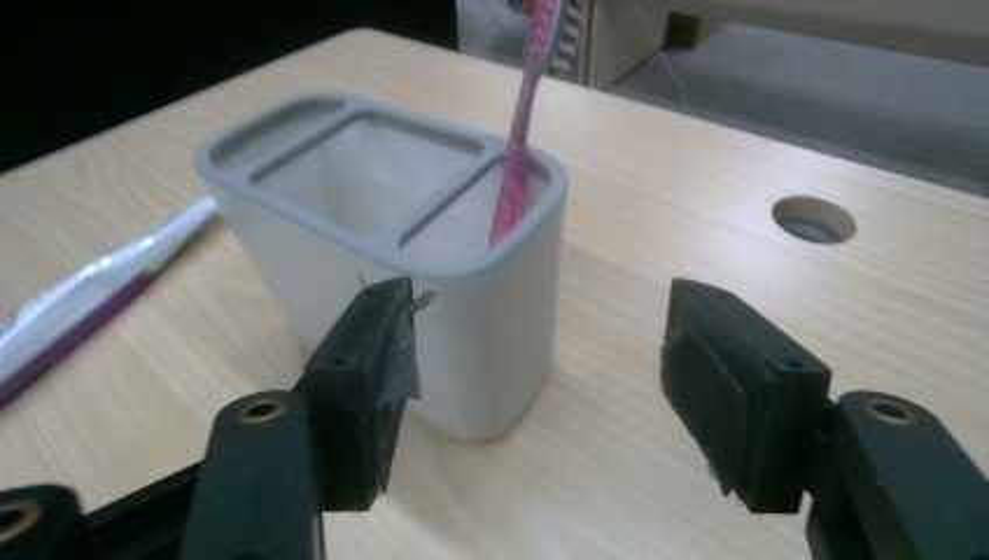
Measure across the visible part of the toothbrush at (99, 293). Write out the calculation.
Actual span ≈ 2.9 cm
Edge pixels: (80, 269), (113, 311)
Span in the image = √((113 - 80)² + (311 - 269)²) = 53 px
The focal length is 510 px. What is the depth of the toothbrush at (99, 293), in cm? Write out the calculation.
Distance from the camera = focal length × actual span / span in the image = 510 × 2.9 / 53 = 27.9 cm
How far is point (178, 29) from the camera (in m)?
0.725
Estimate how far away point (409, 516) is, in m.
0.213
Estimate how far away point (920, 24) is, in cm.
115.7
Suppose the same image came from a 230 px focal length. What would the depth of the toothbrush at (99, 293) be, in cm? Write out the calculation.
Distance from the camera = focal length × actual span / span in the image = 230 × 2.9 / 53 = 12.6 cm
